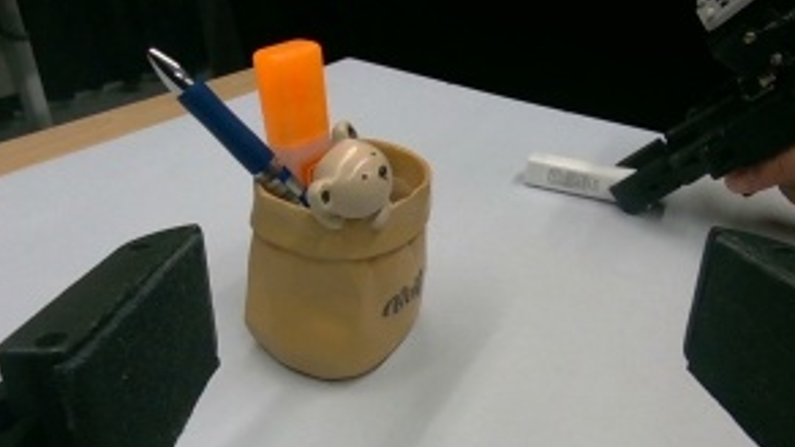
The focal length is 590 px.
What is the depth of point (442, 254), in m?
0.344
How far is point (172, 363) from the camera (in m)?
0.088
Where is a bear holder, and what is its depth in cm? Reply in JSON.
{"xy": [338, 254], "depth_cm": 21.9}
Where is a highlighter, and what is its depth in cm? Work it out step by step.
Pixel: (287, 61)
Endpoints: (286, 42), (300, 178)
Size in the image = √((300 − 286)² + (178 − 42)²) = 137 px
Actual size ≈ 5.1 cm
Depth = focal length × actual size / size in the image = 590 × 5.1 / 137 = 22.0 cm
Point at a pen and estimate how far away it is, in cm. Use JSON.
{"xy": [197, 99], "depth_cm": 20.4}
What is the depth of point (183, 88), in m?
0.201
